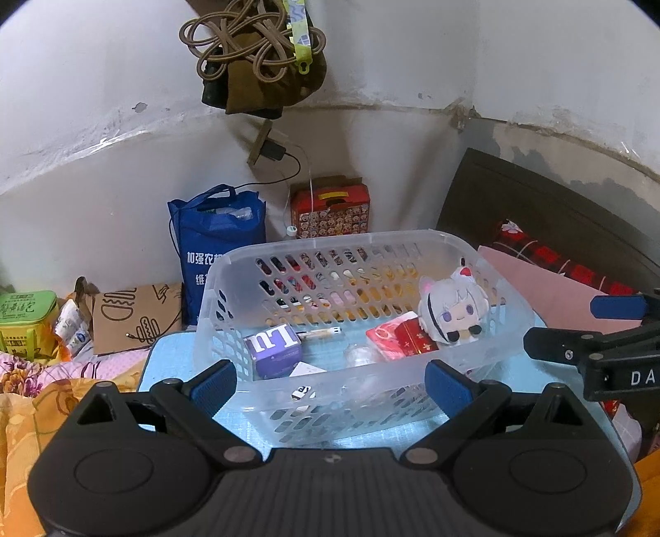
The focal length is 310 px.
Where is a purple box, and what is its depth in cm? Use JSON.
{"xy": [276, 349], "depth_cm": 31.2}
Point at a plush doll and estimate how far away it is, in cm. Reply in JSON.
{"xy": [454, 305], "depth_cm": 27.5}
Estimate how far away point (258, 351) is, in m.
0.31
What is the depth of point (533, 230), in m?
0.86
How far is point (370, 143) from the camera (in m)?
0.95
